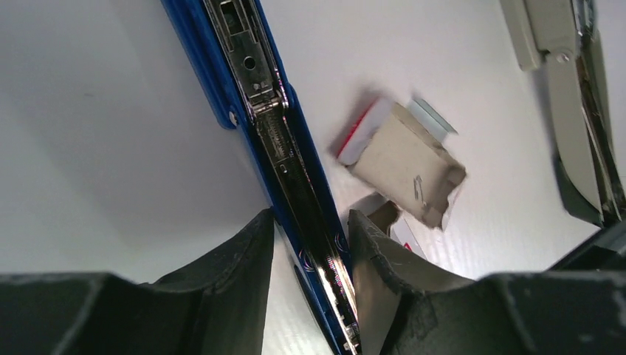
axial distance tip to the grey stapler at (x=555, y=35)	9.2 cm.
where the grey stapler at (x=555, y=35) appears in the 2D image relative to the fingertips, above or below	Above.
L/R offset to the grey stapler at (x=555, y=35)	13.7 cm to the right.
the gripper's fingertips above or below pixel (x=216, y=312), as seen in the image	Above.
